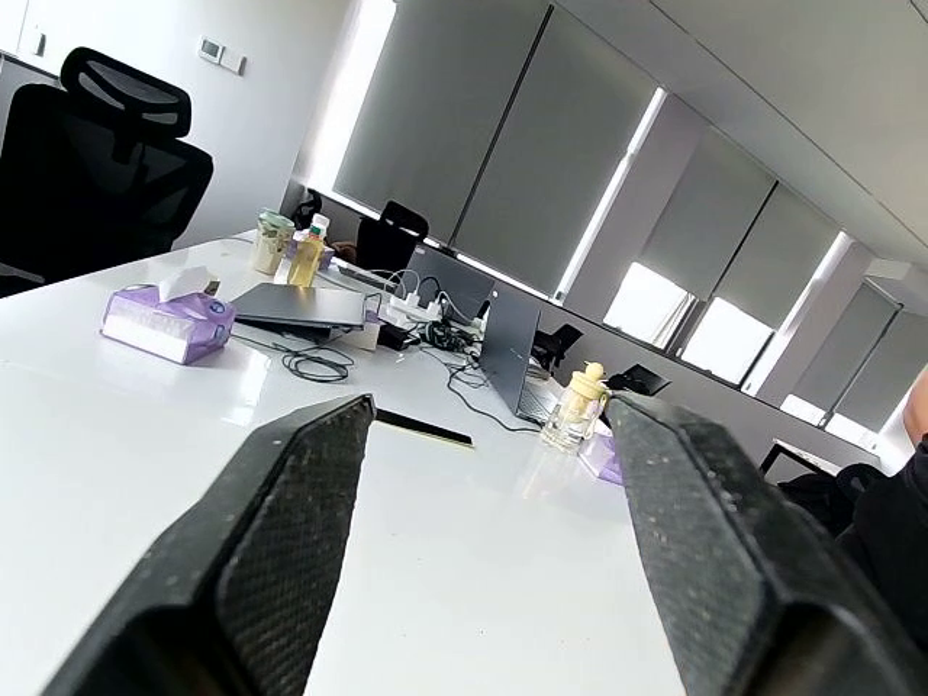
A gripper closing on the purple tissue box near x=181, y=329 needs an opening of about 69 mm.
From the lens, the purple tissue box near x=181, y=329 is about 529 mm away.
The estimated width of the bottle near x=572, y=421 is 79 mm.
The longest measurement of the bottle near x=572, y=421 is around 182 mm.
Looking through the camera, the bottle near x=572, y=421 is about 848 mm away.
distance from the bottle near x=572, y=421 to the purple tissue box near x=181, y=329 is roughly 639 mm
